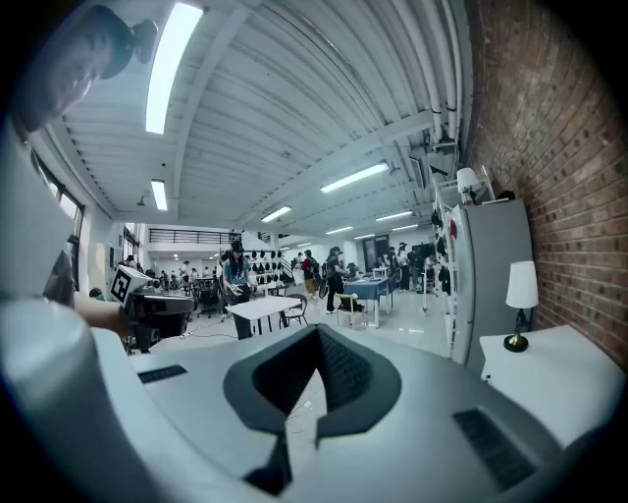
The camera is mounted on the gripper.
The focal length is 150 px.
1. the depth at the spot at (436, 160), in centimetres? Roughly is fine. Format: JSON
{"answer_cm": 167}
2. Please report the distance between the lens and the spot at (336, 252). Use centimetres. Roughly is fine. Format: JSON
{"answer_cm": 337}
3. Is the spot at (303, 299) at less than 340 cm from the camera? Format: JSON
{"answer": true}
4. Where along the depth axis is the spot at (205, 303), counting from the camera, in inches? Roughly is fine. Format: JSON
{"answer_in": 152}
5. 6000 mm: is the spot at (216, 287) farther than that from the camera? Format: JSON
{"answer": false}
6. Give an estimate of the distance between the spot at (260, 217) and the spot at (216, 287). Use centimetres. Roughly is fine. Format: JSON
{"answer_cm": 250}
